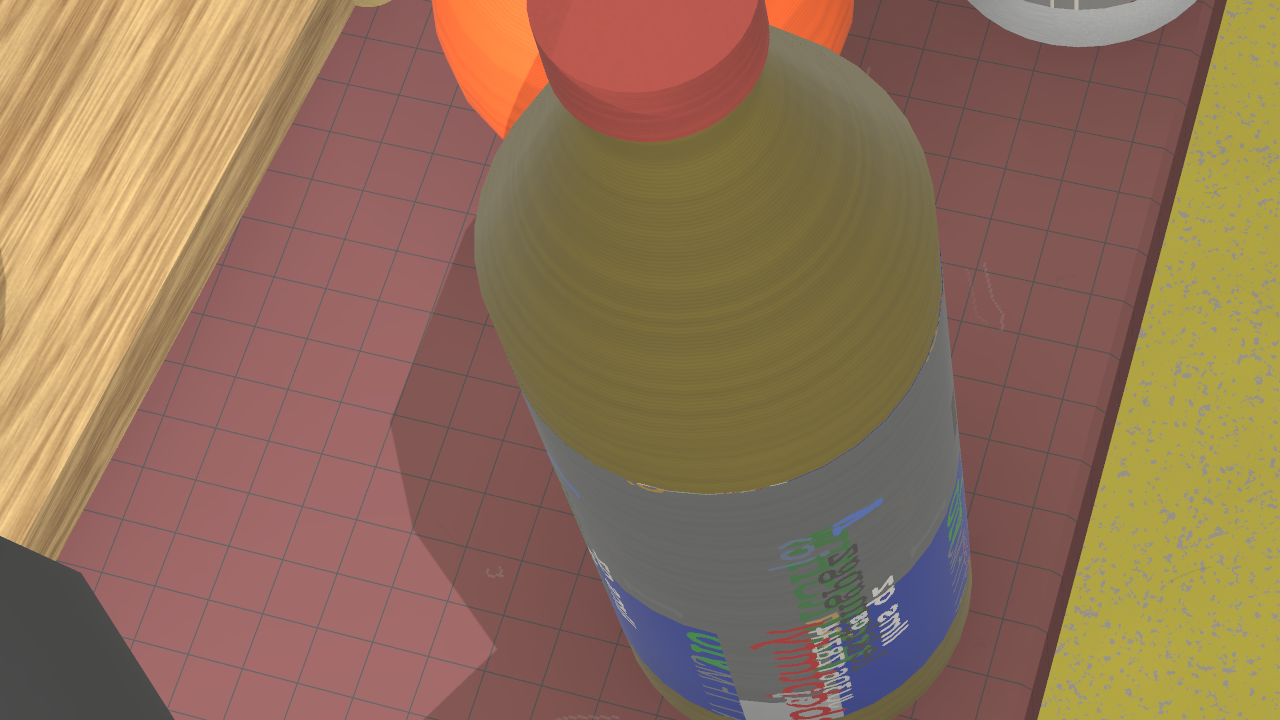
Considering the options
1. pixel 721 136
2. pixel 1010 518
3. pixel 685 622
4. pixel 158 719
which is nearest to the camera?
pixel 158 719

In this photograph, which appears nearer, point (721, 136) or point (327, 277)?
point (721, 136)

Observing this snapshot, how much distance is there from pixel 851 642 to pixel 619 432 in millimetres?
101

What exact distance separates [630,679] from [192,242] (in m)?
0.129

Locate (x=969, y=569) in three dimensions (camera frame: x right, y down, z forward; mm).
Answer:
(62, 39, 559)

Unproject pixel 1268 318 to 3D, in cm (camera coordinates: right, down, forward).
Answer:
(28.3, -1.9, 134.2)

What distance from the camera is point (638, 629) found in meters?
0.529

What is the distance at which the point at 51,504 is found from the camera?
1.924 feet

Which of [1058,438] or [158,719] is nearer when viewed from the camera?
[158,719]

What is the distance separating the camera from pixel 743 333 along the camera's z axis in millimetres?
412

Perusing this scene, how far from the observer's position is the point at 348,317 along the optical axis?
0.610 metres

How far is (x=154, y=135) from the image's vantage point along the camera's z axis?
2.016 ft

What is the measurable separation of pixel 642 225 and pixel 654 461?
0.047 meters

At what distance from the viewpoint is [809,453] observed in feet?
1.431

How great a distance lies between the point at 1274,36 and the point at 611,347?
1.040 m

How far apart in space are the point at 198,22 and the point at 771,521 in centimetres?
22.5

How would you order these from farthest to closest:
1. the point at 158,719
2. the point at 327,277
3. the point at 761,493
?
the point at 327,277 → the point at 761,493 → the point at 158,719

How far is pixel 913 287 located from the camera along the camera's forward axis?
0.426 meters

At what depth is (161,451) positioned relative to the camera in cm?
60.3

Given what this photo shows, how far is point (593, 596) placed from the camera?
0.578 meters

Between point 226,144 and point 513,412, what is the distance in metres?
0.082

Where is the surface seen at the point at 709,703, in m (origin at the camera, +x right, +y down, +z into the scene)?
(0.013, 0.063, 0.544)

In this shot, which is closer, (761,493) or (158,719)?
(158,719)
